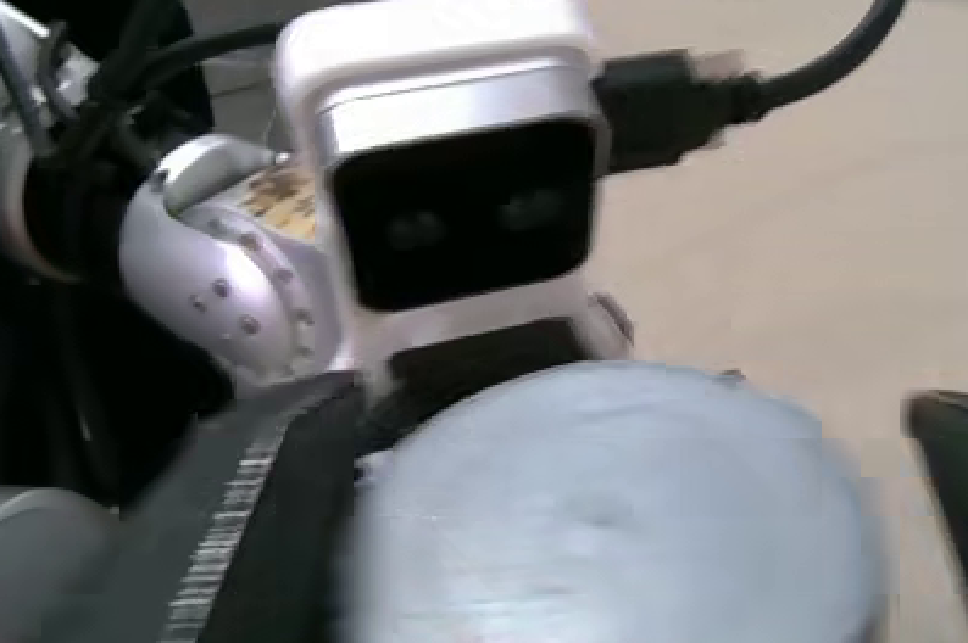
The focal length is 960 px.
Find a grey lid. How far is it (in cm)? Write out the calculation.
Location: (596, 515)
Edge pixels: (352, 578), (883, 578)
Apparent size = 883 - 352 = 531 px
Real size: about 4.7 cm
Depth = focal length * real size / apparent size = 960 * 4.7 / 531 = 8.5 cm
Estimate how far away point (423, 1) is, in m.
0.14
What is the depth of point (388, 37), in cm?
13.6
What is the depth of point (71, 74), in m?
0.29
